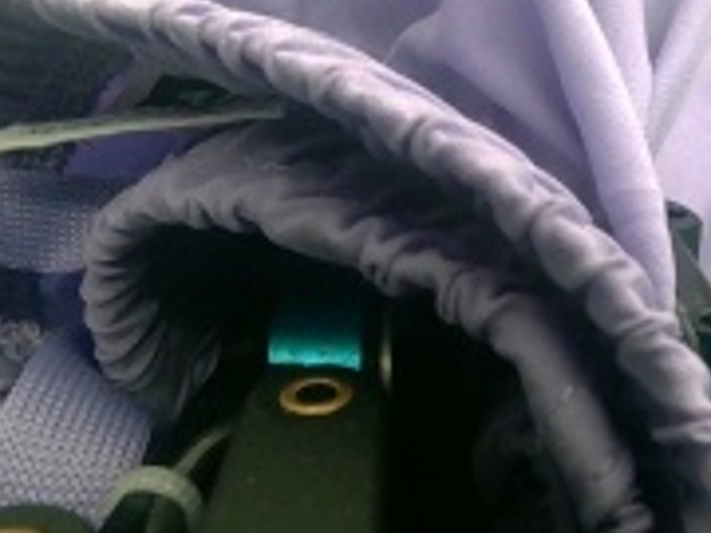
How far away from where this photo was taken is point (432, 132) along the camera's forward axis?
0.224 ft

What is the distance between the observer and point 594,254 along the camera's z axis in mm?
65

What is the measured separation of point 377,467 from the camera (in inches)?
2.58

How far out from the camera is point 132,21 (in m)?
0.075

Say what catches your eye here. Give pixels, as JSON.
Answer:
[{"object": "cloth bag", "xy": [574, 80]}]

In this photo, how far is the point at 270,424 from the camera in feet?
0.234

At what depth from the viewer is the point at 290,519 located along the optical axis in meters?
0.061

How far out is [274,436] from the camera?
0.229 ft
